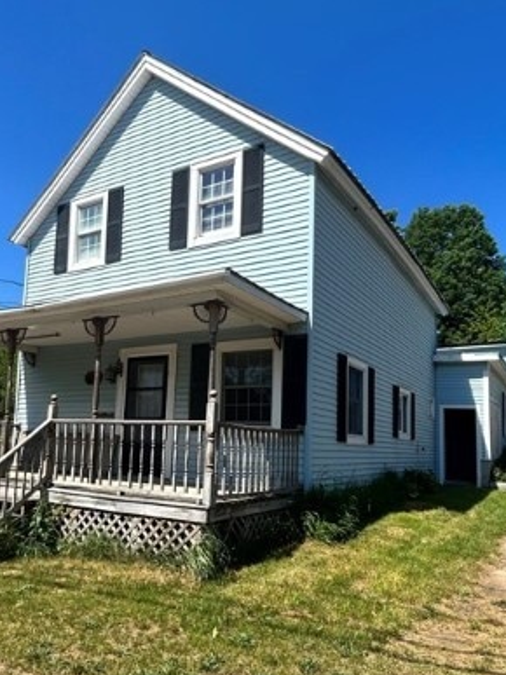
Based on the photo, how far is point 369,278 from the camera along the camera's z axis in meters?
12.6

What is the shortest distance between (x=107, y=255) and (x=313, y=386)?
5226mm

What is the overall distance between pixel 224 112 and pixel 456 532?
8.38 meters

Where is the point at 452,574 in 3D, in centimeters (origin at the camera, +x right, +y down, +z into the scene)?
(239, 291, 720)

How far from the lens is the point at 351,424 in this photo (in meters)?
11.3

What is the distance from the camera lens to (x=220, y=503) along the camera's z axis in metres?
7.10

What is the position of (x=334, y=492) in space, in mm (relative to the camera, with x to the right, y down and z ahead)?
(1332, 2659, 9898)

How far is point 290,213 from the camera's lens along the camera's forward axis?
10185 millimetres

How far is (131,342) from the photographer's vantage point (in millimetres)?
11266

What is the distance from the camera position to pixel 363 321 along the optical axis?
1219cm

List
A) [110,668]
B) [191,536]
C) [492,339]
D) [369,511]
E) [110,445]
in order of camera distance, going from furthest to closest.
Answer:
[492,339] → [369,511] → [110,445] → [191,536] → [110,668]

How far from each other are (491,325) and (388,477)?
2815 centimetres

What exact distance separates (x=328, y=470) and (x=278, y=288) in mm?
3242

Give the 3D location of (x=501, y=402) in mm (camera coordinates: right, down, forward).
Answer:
(8389, 2324, 21087)

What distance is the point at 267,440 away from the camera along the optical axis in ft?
27.6

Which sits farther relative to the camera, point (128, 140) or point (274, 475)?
point (128, 140)

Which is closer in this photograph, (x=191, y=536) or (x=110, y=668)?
(x=110, y=668)

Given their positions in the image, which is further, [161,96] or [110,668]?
[161,96]

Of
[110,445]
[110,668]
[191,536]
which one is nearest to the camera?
[110,668]

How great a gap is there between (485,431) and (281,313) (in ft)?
37.1

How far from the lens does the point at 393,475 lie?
526 inches

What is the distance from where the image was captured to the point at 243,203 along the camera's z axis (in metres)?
10.7

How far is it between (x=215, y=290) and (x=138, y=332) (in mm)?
3691
